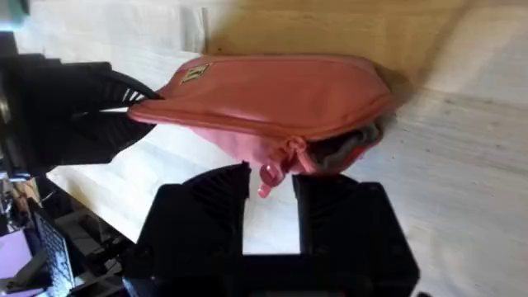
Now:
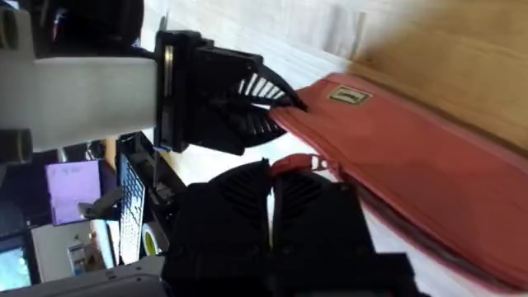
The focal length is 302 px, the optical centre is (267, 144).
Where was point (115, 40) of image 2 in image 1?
out of view
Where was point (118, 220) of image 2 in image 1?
[51, 285]
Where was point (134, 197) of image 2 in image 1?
[57, 253]
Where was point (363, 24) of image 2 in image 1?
[207, 18]
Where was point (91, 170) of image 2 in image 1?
[18, 243]
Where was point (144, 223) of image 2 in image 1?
[76, 277]
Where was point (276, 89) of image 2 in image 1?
[128, 89]
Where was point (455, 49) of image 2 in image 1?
[277, 22]
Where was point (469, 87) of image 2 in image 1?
[296, 52]
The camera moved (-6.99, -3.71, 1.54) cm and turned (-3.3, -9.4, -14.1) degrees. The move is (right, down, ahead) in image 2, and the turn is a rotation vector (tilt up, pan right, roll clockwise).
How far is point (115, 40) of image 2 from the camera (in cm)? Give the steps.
Match in image 1: out of view, so can't triangulate
Estimated depth ≈ 25.7 cm
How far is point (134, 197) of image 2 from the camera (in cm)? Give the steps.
Match in image 1: (57, 253)
Lens distortion: small
Without the rotation = (57, 253) rotated by (3.3, 9.4, 14.1) degrees = (110, 182)
Disparity in x = 110 - 134 = -24 px
Pixels from centre = 110 - 267 = -157 px
Depth = (focal length · move right - pixels from centre · move ahead) / disparity = (302 · (-6.99) - (-157) · 1.54) / (-24) = (-2110.98 - (-241.78)) / (-24) = -1869.2 / (-24) = 77.9 cm
